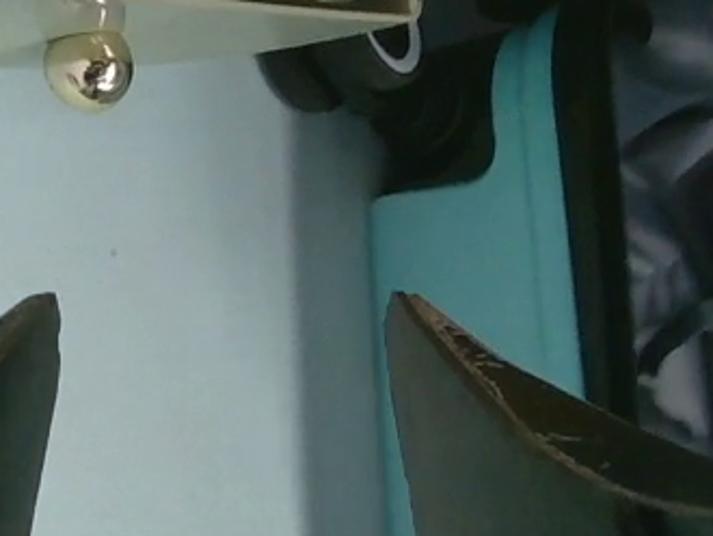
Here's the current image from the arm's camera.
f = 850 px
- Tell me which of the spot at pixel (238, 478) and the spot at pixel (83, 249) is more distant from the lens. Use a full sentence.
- Of the two, the spot at pixel (238, 478) and the spot at pixel (83, 249), the farther is the spot at pixel (238, 478).
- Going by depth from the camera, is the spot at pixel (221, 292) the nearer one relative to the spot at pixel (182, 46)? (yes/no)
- no
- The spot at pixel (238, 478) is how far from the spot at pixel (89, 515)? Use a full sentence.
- The straight-line distance between the spot at pixel (89, 515) and the spot at pixel (238, 478) is 2.8 in.
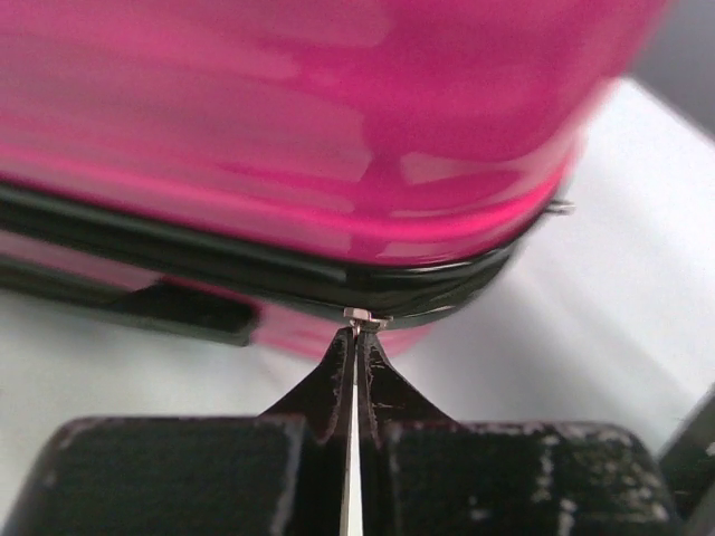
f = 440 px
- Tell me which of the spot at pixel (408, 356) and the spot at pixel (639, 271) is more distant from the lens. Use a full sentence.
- Of the two, the spot at pixel (408, 356) and the spot at pixel (639, 271), the farther is the spot at pixel (639, 271).
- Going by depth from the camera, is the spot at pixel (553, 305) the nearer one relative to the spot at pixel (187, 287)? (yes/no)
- no
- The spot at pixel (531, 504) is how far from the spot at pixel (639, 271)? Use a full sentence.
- The straight-line distance between the spot at pixel (639, 271) and the spot at pixel (531, 504) is 12.2 in.
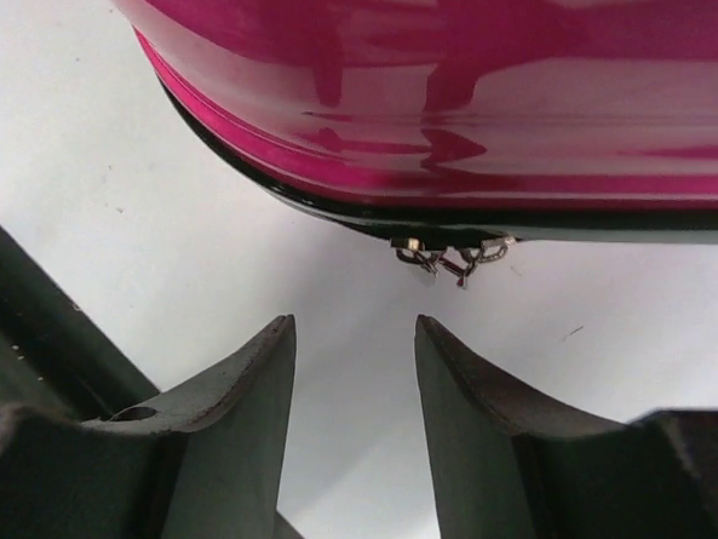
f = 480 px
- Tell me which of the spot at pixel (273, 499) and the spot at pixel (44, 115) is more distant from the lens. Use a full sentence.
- Of the two, the spot at pixel (273, 499) and the spot at pixel (44, 115), the farther is the spot at pixel (44, 115).
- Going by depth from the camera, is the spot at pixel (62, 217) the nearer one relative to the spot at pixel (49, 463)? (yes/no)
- no
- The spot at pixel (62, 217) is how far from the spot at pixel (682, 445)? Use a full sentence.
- The straight-line distance between the spot at pixel (682, 445) and the spot at pixel (62, 217) is 12.3 in.
